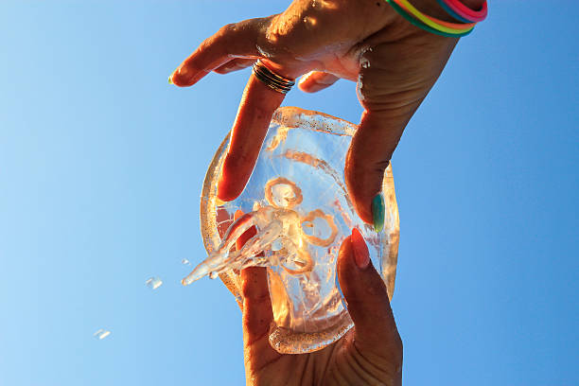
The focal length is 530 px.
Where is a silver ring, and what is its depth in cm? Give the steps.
Position in the image: (271, 78)
Edges: (254, 67), (290, 89)
Size in pixels = sqrt((290 - 254)**2 + (89 - 67)**2) = 42 px
Actual size ~ 2.1 cm
Depth = focal length * actual size / size in pixels = 530 * 2.1 / 42 = 26.5 cm
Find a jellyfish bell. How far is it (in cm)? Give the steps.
Position in the image: (294, 228)
Edges: (290, 107), (298, 351)
Size in pixels = sqrt((298 - 290)**2 + (351 - 107)**2) = 244 px
Actual size ~ 12.4 cm
Depth = focal length * actual size / size in pixels = 530 * 12.4 / 244 = 26.9 cm
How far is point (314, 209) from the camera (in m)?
0.27
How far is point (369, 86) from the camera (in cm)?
21.8
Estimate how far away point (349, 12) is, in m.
0.21
